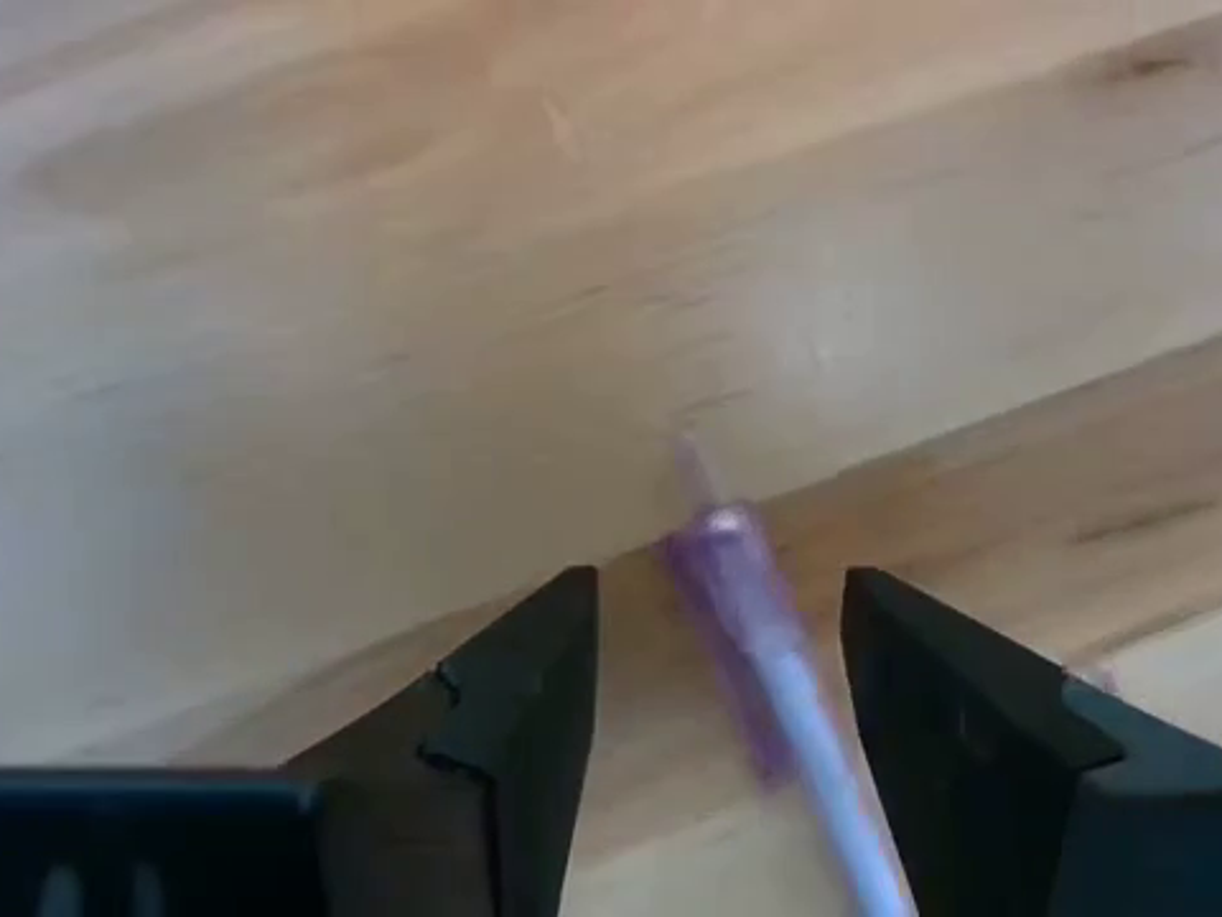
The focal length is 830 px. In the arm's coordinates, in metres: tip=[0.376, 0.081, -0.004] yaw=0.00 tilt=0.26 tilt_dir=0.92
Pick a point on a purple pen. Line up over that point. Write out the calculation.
Purple pen: pixel (762, 668)
Where the gripper would land: (716, 585)
Gap right in the image ~ 0.007 m
Gap up in the image ~ -0.013 m
Image right, in the arm's axes = (cos(yaw), sin(yaw)) = (cos(0.00), sin(0.00)) = (1.000, 0.000)
Image up, in the arm's axes = (-sin(yaw), cos(yaw)) = (0.000, 1.000)
Move = gap right * image right + gap up * image up = 0.007 * (1.000, 0.000) + (-0.013) * (0.000, 1.000) = (0.007, -0.013) m
Target = tip + move = (0.376, 0.081) + (0.007, -0.013) = (0.383, 0.068) m
Distance to move = sqrt(0.007**2 + (-0.013)**2) = 0.015 m
Lined up to begin with (within 0.02 m)? 0.015 < 0.02, so yes
